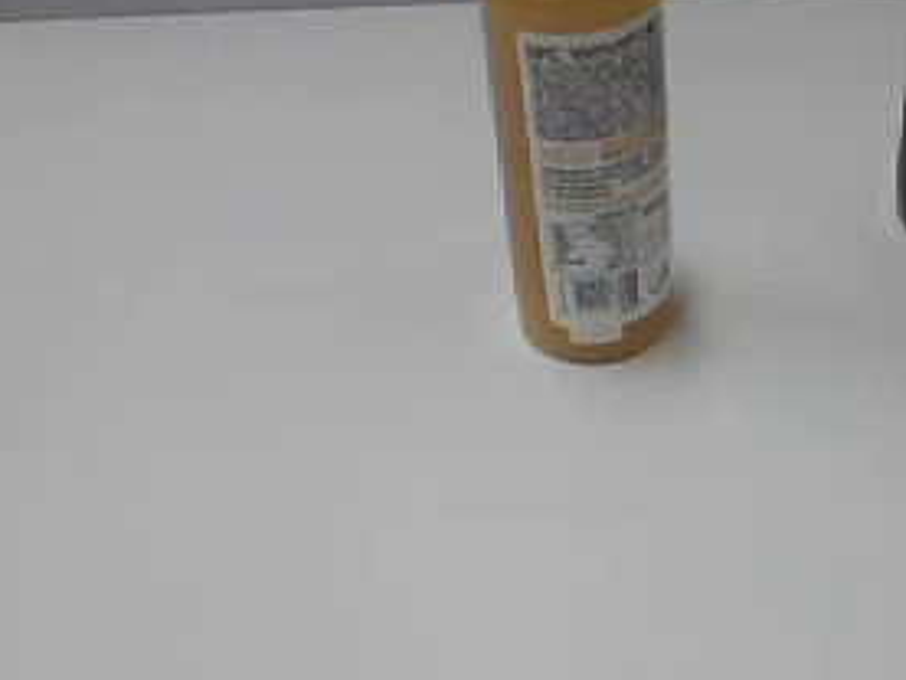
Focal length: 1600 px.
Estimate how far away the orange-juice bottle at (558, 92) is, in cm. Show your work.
Physical size: about 4.9 cm
Edges: (495, 94), (662, 90)
Size in pixels = sqrt((662 - 495)^2 + (94 - 90)^2) = 167 px
Distance = focal length * physical size / size in pixels = 1600 * 4.9 / 167 = 46.9 cm
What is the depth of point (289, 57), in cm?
66.8
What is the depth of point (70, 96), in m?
0.65
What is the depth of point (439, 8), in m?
0.70
